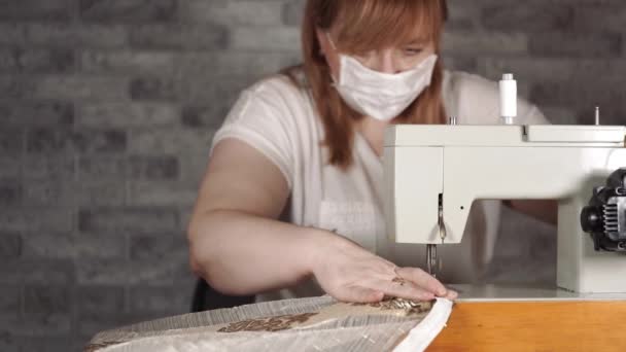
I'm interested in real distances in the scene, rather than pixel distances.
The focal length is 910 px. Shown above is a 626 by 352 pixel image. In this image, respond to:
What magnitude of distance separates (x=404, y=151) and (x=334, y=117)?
2.42ft

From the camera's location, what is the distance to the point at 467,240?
2.24 metres

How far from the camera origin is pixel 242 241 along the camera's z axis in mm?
1680

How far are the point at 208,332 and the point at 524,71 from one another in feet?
8.83

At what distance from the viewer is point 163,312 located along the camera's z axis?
3621 millimetres

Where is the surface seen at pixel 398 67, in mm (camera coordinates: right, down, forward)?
(188, -237, 1984)

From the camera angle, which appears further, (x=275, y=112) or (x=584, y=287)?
(x=275, y=112)

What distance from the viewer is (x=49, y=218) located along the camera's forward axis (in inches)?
141

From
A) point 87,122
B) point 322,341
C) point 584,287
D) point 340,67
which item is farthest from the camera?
point 87,122

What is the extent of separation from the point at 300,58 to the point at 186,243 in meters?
0.86

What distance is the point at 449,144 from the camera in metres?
1.45

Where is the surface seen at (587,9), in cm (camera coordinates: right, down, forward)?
(112, -68, 372)

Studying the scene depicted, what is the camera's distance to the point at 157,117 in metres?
3.58

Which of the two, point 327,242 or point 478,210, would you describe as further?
point 478,210

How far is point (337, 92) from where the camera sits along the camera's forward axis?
7.13ft

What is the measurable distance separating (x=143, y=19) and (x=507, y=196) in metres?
2.39

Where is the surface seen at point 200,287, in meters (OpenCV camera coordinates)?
(-0.25, 0.25, 2.05)

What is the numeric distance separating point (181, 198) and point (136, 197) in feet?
0.58

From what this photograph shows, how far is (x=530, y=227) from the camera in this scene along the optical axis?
3709mm

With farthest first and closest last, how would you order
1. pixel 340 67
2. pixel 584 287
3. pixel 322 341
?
pixel 340 67 > pixel 584 287 > pixel 322 341

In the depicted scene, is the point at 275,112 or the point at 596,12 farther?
the point at 596,12

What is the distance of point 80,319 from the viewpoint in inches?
142

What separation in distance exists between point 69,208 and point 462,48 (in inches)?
66.4
